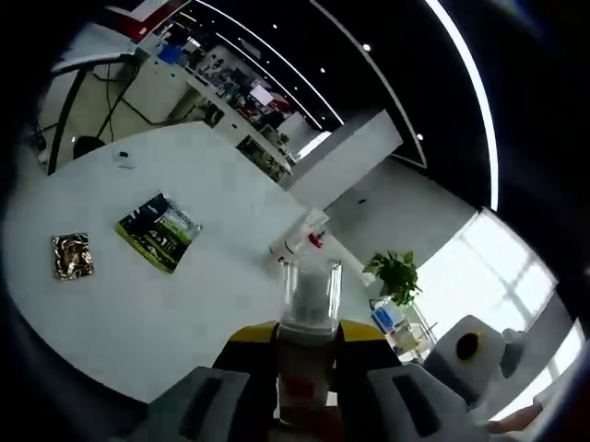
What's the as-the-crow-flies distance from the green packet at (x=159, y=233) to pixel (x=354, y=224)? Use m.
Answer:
3.233 m
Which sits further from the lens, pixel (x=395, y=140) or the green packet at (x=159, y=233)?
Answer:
pixel (x=395, y=140)
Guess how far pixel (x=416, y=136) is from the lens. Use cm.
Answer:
237.7 cm
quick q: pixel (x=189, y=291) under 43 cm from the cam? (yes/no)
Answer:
yes
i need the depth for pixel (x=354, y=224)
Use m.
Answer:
3.281 m
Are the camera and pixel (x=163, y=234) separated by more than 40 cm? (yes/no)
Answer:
no
